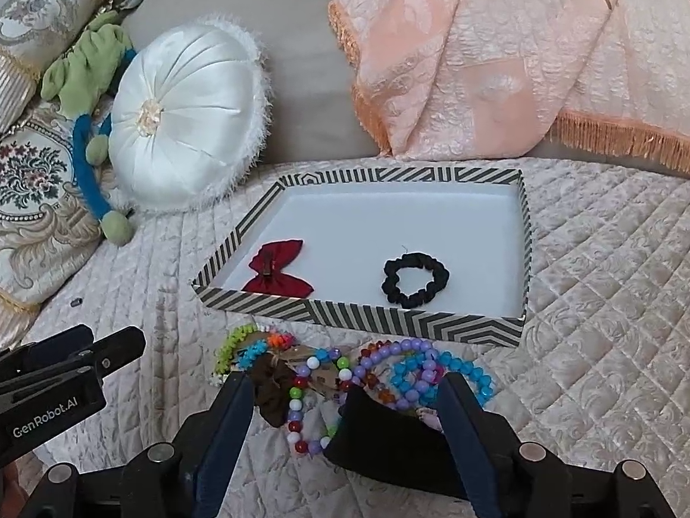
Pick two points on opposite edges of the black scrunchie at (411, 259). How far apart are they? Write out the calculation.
Real size ≈ 5.7 cm
Opposite edges: (385, 280), (447, 280)
Size in the image = 447 - 385 = 62 px
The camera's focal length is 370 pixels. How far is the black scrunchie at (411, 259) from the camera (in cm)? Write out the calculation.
Depth = focal length × real size / size in the image = 370 × 5.7 / 62 = 34.0 cm
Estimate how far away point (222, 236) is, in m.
0.515
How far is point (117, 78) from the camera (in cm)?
68.1
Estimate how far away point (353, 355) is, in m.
0.304
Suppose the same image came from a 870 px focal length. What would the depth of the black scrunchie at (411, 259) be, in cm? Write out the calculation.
Depth = focal length × real size / size in the image = 870 × 5.7 / 62 = 80.0 cm
